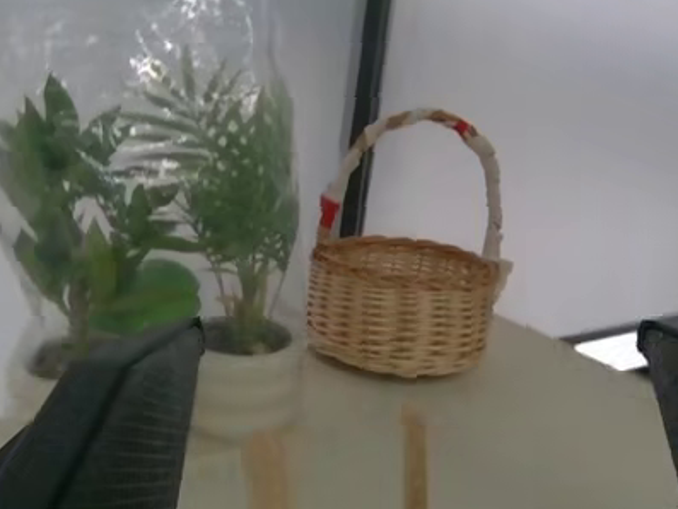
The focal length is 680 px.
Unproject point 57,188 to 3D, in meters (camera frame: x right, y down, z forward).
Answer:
(-0.186, -0.043, 0.455)

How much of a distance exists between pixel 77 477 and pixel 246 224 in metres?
0.449

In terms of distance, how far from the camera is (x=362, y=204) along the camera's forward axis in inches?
34.78

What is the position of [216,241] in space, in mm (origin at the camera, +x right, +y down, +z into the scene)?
(-91, -9, 506)

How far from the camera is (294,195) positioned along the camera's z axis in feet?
1.743

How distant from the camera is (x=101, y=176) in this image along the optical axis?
1.519 feet

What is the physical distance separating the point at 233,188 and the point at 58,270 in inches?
5.20

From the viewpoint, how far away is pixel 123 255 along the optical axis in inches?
19.12

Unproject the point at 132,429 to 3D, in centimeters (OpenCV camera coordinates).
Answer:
(-2.2, 1.9, 7.3)

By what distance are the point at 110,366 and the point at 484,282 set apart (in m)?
0.619

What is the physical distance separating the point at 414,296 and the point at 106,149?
297mm

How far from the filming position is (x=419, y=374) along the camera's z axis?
25.04 inches

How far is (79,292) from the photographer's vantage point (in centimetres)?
47.5

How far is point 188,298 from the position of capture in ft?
1.695

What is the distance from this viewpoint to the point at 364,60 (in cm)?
80.5

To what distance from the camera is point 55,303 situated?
0.470 meters
